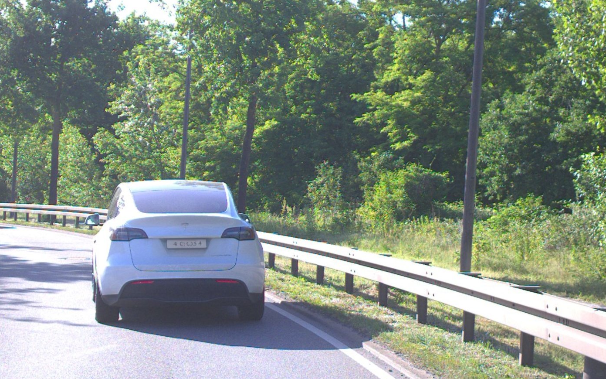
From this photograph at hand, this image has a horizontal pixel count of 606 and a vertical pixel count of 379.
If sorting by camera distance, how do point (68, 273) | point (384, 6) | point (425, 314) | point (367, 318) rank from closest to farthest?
point (367, 318), point (425, 314), point (68, 273), point (384, 6)

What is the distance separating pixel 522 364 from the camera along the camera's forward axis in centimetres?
1215

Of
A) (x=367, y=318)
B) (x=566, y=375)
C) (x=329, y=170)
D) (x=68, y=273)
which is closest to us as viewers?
(x=566, y=375)

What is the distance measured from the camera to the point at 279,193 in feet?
200

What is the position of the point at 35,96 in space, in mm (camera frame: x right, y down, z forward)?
(-11666, -4034, 65004)

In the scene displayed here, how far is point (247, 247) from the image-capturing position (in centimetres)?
1593

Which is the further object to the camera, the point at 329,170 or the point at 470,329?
the point at 329,170

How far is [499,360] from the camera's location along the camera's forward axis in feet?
41.3

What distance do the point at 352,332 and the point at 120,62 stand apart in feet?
134

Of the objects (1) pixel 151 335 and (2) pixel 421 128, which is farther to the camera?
(2) pixel 421 128

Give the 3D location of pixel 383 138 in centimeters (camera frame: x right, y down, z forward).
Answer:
(336, -209, 6221)

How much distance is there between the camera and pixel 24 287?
22.3 m

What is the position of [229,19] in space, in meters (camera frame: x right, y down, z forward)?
(-1.49, -3.44, 30.43)

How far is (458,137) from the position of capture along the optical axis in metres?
55.3

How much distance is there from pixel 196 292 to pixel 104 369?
343 centimetres

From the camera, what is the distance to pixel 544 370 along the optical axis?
11864mm

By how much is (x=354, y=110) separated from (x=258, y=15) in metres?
30.0

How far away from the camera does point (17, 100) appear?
219ft

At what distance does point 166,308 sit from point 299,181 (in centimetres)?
4506

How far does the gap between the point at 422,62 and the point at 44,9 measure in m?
14.3

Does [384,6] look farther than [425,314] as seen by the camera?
Yes

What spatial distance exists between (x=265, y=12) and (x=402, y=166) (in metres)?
24.0

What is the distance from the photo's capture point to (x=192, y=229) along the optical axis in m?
15.8
